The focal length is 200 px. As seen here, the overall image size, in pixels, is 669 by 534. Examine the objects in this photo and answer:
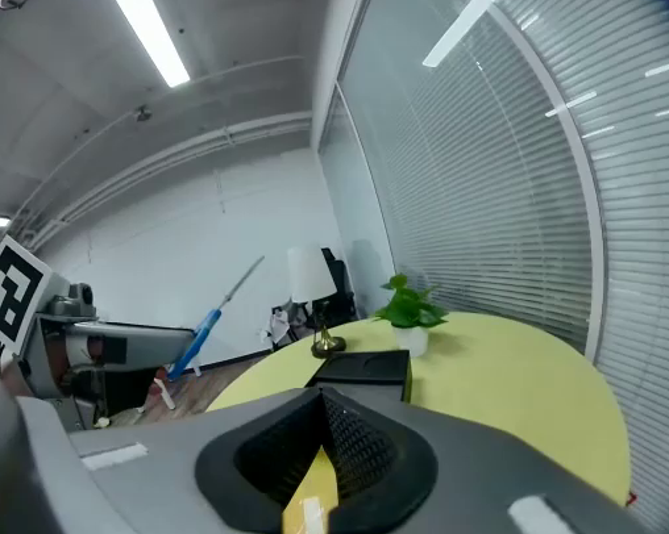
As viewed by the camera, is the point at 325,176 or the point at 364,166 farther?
the point at 325,176

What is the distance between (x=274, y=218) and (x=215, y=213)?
2.626 feet

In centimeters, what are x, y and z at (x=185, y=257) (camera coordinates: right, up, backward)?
(-196.3, 16.3, -223.7)

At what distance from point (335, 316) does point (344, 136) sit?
1753 millimetres

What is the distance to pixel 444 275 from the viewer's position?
35.05 inches

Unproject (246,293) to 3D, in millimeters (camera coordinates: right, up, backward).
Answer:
(-1126, -338, -2399)

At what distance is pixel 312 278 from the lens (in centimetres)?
61.6

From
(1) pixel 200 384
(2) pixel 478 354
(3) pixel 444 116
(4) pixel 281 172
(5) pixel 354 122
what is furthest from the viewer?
(4) pixel 281 172

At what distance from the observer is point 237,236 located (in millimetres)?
2389

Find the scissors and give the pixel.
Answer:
[207, 318]

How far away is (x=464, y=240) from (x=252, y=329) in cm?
249.1

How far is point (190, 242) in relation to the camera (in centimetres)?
225.7

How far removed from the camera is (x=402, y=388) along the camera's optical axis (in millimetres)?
315

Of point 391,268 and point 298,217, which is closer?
point 391,268

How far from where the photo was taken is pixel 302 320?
2.26 metres

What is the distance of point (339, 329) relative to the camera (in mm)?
876

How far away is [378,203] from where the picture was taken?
1323 mm

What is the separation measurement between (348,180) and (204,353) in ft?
9.04
